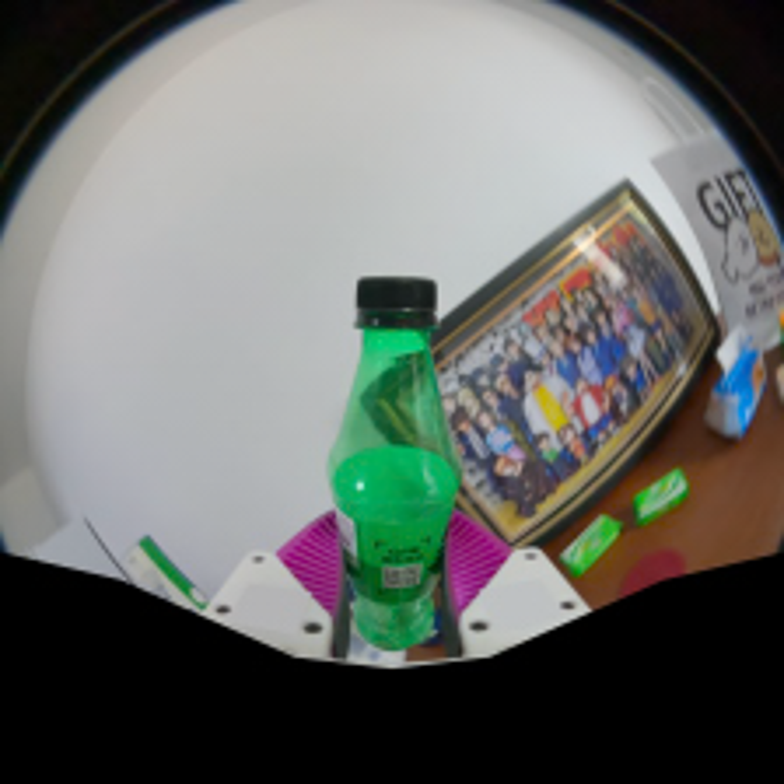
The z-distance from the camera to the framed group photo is 373 mm.
